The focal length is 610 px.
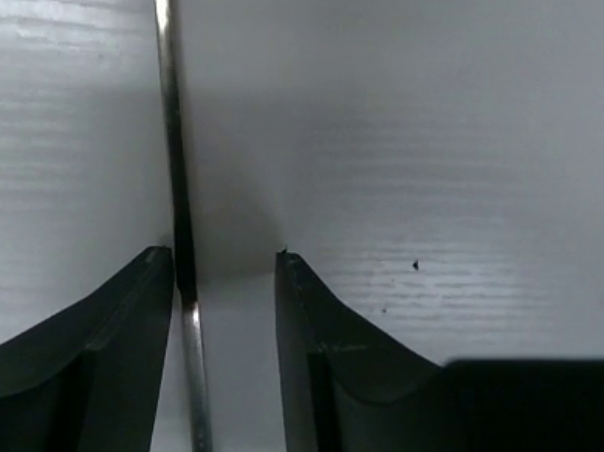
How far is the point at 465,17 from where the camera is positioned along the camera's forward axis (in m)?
0.141

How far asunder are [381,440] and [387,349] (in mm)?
39

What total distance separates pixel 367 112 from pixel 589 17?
56 mm

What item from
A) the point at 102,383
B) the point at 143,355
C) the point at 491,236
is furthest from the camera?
the point at 491,236

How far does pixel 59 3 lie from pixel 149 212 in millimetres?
51

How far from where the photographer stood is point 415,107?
14.7 centimetres

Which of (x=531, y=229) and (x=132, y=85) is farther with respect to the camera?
(x=531, y=229)

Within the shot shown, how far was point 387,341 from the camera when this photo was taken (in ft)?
0.300

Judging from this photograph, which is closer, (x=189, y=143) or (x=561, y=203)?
(x=189, y=143)

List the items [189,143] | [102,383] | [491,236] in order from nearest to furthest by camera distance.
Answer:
[102,383], [189,143], [491,236]

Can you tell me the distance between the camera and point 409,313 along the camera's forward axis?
16.7 cm

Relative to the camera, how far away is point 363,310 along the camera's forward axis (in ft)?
0.540

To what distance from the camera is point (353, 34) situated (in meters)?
0.138

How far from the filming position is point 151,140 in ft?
0.453

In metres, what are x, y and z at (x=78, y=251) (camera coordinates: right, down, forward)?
(-0.055, 0.006, 0.145)

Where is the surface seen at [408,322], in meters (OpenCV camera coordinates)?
(0.028, 0.026, 0.168)

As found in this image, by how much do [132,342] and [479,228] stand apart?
96mm

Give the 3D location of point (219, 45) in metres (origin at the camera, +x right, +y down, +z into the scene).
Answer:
(-0.019, -0.040, 0.133)

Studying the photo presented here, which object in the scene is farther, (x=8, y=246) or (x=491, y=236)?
(x=491, y=236)

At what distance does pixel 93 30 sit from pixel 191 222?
1.96 inches

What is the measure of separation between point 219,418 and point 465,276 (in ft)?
0.252

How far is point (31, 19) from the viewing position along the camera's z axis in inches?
4.88

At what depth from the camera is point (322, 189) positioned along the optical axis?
150mm
